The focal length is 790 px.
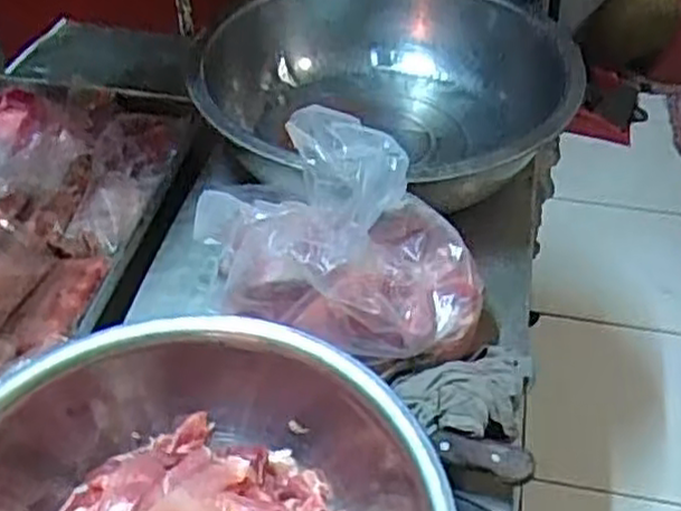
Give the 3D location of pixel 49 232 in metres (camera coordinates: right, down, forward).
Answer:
(-0.298, -0.024, 0.808)

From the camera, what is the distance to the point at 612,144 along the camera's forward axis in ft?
6.75

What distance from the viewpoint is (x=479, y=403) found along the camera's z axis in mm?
671

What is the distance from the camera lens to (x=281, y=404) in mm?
678

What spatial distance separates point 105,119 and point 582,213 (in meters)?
1.29

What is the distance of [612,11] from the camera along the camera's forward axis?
2161 millimetres

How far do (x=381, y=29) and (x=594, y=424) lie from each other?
933 millimetres

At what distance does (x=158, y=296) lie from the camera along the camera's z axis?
803 millimetres

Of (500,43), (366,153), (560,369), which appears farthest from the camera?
(560,369)

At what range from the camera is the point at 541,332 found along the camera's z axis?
159.7cm

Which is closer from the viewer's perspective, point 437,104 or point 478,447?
point 478,447

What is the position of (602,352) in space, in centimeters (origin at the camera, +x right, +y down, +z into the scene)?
(52.8, 19.6, 160.8)

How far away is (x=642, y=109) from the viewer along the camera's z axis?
212.9 cm

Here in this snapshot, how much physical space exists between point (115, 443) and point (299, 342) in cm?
20.0

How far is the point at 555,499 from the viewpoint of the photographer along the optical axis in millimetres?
1337

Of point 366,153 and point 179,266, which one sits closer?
point 366,153

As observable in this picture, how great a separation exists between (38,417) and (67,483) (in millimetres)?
70

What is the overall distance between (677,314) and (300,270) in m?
1.24

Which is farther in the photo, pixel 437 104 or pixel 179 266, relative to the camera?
pixel 437 104

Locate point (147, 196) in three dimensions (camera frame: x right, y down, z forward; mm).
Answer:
(-212, -65, 864)

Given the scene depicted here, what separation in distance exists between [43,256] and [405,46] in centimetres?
57.9

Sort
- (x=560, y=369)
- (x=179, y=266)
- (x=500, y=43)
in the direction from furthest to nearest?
1. (x=560, y=369)
2. (x=500, y=43)
3. (x=179, y=266)

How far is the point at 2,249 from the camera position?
0.77 m
